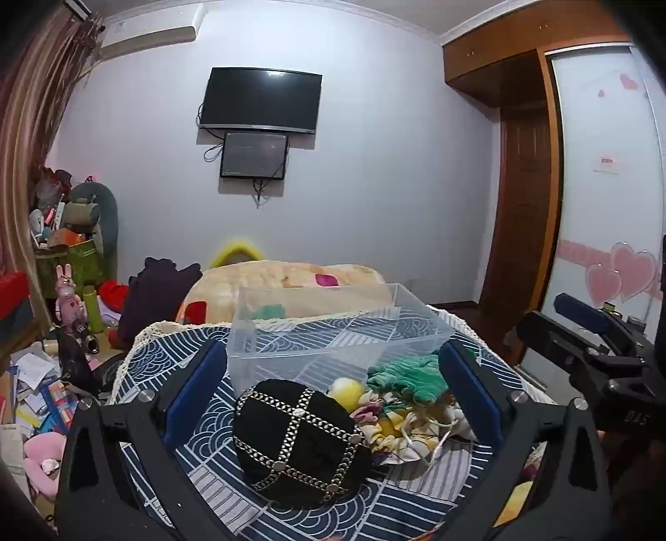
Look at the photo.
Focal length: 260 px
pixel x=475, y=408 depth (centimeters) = 7.5
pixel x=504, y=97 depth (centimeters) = 146.6
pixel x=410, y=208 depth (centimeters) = 180.3
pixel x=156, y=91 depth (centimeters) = 104.9
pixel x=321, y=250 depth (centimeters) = 170.1
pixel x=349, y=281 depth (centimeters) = 92.7
